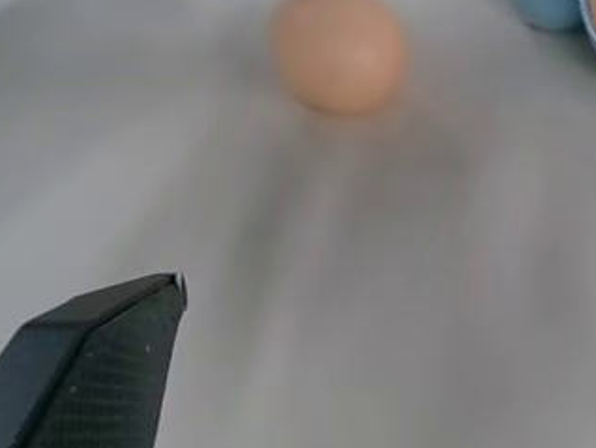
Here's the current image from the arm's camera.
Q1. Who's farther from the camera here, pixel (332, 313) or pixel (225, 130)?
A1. pixel (225, 130)

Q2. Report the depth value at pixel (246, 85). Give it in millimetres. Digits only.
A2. 263

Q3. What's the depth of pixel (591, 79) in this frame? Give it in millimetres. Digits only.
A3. 254

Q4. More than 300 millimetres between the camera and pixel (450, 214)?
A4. no

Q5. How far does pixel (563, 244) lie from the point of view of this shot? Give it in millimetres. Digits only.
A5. 204

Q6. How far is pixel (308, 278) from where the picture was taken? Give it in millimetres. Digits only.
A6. 204

